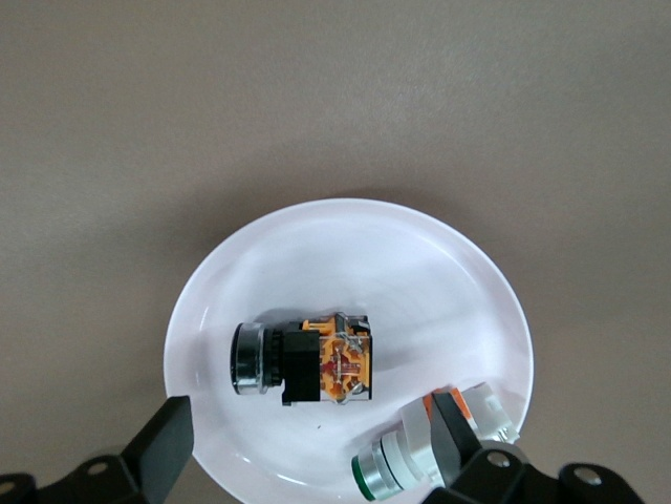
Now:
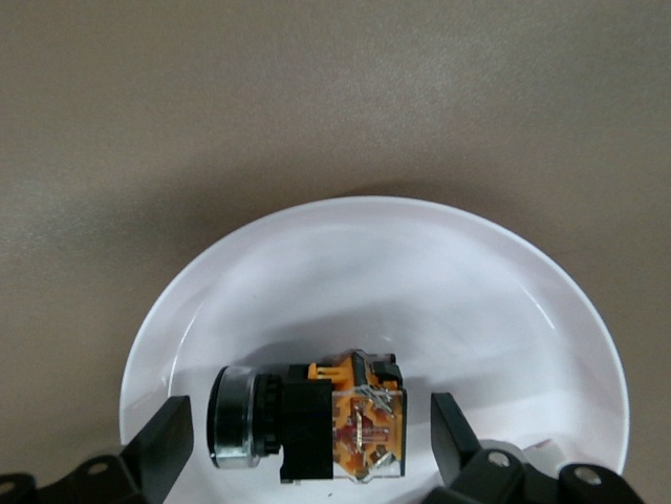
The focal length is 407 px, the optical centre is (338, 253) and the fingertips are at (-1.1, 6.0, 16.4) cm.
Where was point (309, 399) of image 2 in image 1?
[303, 343]
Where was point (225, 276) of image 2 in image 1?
[242, 256]
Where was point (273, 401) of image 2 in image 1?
[277, 345]
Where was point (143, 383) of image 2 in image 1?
[180, 337]
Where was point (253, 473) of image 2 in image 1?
[263, 398]
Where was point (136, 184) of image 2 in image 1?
[177, 188]
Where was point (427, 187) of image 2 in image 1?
[390, 192]
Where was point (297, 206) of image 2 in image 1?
[294, 205]
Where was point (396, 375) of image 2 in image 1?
[366, 327]
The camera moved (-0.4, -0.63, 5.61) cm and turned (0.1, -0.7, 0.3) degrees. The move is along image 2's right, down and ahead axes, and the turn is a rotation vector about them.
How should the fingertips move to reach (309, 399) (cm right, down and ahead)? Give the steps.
Same point in image 1: (303, 343)
Lens distortion: small
With the camera's turn undone = (303, 343) rotated by (-0.1, 0.7, -0.3) degrees = (308, 344)
Shift in y = 344 - 399 = -55 px
Pixels from centre = 344 - 253 = 91 px
Depth = (focal length · move down - pixels from centre · move ahead) / shift = (407 · (-0.63) - 91 · 5.61) / (-55) = (-256.41 - 510.51) / (-55) = -766.92 / (-55) = 13.9 cm
Right of the camera = (x - centre x) · depth / focal length = (309 - 338) · 13.9 / 407 = -1.0 cm
Down from the camera = (y - centre y) · depth / focal length = (399 - 253) · 13.9 / 407 = 5.0 cm
Offset = (right, down, depth) - fingertips = (-1.0, 5.0, 13.9) - (-1.1, 6.0, 16.4) = (0.1, -1.0, -2.5) cm
Between the fingers? maybe
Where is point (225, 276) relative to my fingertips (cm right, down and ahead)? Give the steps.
Same point in image 1: (242, 256)
Lens distortion: small
With the camera's turn undone = (242, 256) rotated by (-0.1, 0.7, -0.3) degrees = (247, 257)
Shift in x = 247 - 225 = 22 px
Pixels from centre = 247 - 338 = -91 px
Depth = (focal length · move right - pixels from centre · move ahead) / shift = (407 · (-0.4) - (-91) · 5.61) / 22 = (-162.8 - (-510.51)) / 22 = 347.71 / 22 = 15.8 cm
Right of the camera = (x - centre x) · depth / focal length = (225 - 338) · 15.8 / 407 = -4.4 cm
Down from the camera = (y - centre y) · depth / focal length = (276 - 253) · 15.8 / 407 = 0.9 cm
Offset = (right, down, depth) - fingertips = (-4.4, 0.9, 15.8) - (-1.1, 6.0, 16.4) = (-3.3, -5.1, -0.6) cm
Between the fingers? no
